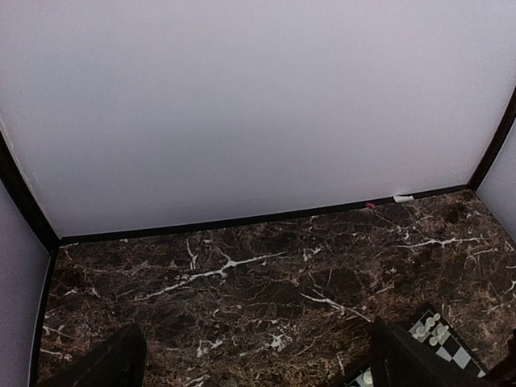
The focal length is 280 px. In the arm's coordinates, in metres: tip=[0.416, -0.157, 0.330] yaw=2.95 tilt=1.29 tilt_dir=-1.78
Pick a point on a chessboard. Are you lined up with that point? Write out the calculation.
Chessboard: pixel (427, 326)
Where the gripper would land if lowered vertically: below the image
Error right in the image ≈ 0.306 m
Error up in the image ≈ 0.098 m
Image right, in the arm's axes = (cos(yaw), sin(yaw)) = (cos(2.95), sin(2.95)) = (-0.982, 0.190)
Image up, in the arm's axes = (-sin(yaw), cos(yaw)) = (-0.190, -0.982)
Move = error right * image right + error up * image up = 0.306 * (-0.982, 0.190) + 0.098 * (-0.190, -0.982) = (-0.319, -0.038) m
Goal = tip + move = (0.416, -0.157) + (-0.319, -0.038) = (0.097, -0.195) m
Length of the move = sqrt((-0.319)^2 + (-0.038)^2) = 0.321 m
Lined up (within 0.02 m)? 0.321 >= 0.02, so no
